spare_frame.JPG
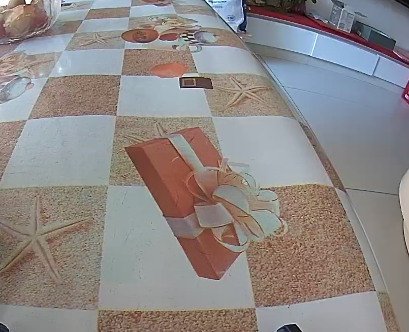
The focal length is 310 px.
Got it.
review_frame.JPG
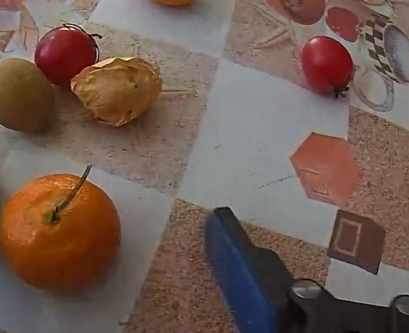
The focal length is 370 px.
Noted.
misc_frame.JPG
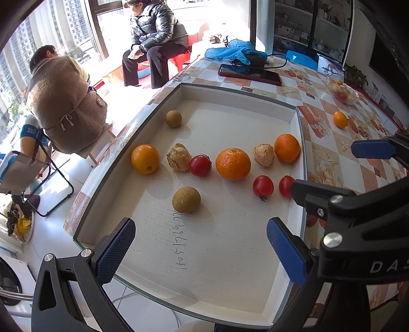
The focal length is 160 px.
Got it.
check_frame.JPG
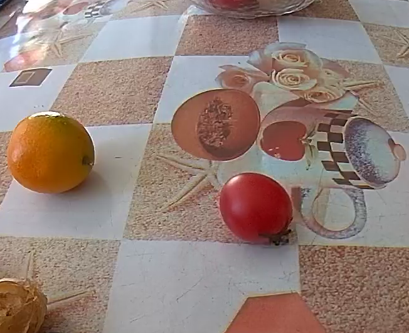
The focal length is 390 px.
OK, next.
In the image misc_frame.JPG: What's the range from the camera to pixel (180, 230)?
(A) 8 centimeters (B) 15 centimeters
B
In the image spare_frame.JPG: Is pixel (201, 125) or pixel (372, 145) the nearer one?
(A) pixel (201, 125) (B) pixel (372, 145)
A
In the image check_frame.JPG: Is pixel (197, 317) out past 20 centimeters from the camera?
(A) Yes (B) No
B
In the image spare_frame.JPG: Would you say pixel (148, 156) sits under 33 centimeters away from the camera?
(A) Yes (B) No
A
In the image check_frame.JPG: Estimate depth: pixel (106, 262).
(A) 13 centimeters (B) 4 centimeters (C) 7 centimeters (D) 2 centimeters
A
